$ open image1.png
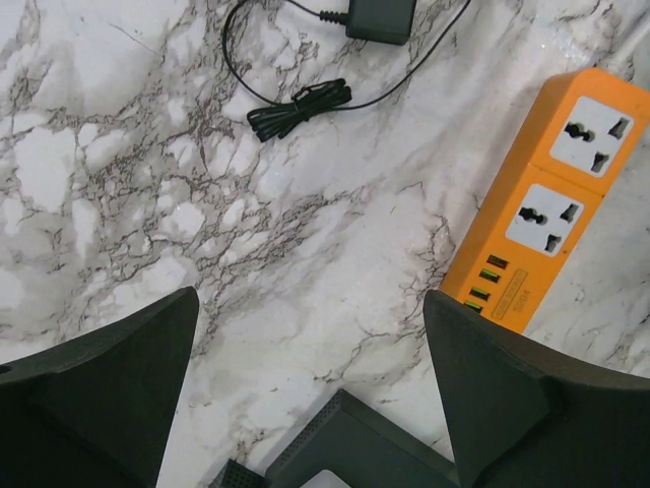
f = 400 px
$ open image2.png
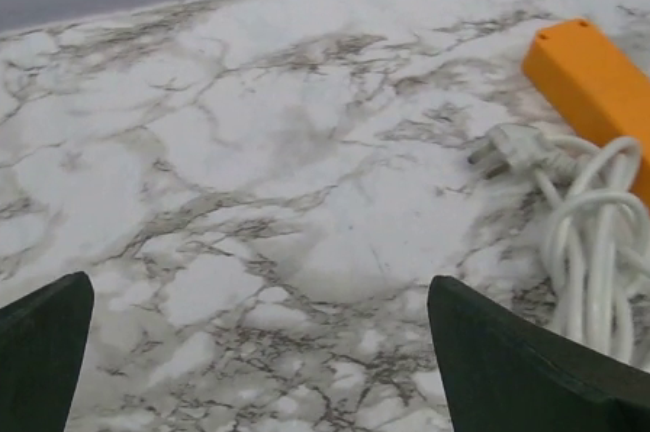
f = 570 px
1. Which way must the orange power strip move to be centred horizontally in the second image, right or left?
Left.
